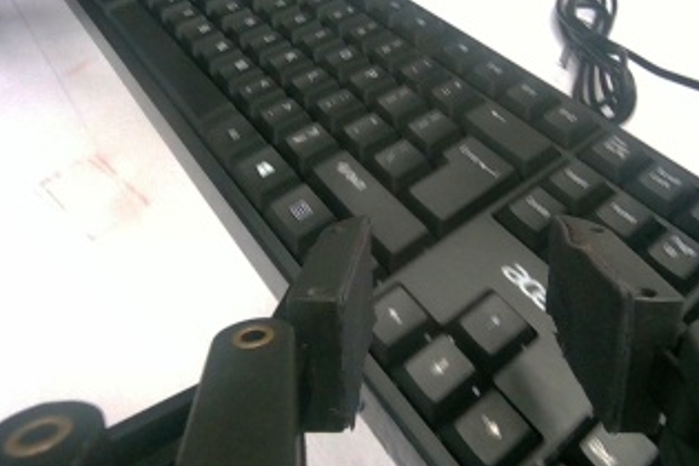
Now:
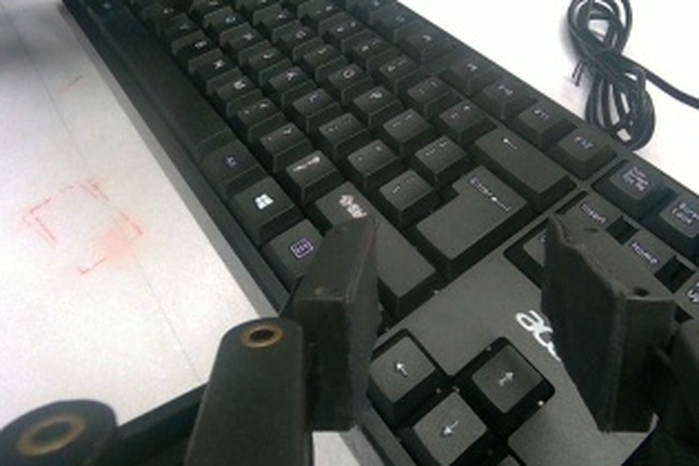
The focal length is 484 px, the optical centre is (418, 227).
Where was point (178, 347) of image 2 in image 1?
[184, 305]
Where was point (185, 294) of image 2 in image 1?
[190, 257]
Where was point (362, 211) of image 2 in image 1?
[359, 180]
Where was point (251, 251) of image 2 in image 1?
[254, 215]
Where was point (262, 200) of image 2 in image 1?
[264, 168]
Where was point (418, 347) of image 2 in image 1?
[410, 297]
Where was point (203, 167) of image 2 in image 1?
[207, 140]
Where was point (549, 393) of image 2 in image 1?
[532, 338]
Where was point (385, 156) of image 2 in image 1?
[380, 128]
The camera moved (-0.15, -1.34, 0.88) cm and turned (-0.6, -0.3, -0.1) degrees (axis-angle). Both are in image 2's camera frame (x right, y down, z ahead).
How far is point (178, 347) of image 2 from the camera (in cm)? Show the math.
Match in image 1: (184, 305)
Lens distortion: small
With the camera's turn undone = (184, 305) rotated by (0.6, 0.3, 0.1) degrees = (187, 299)
Shift in y = 299 - 347 = -48 px
Pixels from centre = 299 - 227 = 72 px
Depth = (focal length × move down - pixels from centre × move ahead) / shift = (484 × (-1.34) - 72 × 0.88) / (-48) = (-648.56 - 63.36) / (-48) = -711.92 / (-48) = 14.8 cm
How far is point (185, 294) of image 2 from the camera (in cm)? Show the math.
Match in image 1: (190, 257)
Lens distortion: small
With the camera's turn undone = (190, 257) rotated by (0.6, 0.3, 0.1) degrees = (193, 251)
Shift in y = 251 - 294 = -43 px
Pixels from centre = 251 - 227 = 24 px
Depth = (focal length × move down - pixels from centre × move ahead) / shift = (484 × (-1.34) - 24 × 0.88) / (-43) = (-648.56 - 21.12) / (-43) = -669.68 / (-43) = 15.6 cm
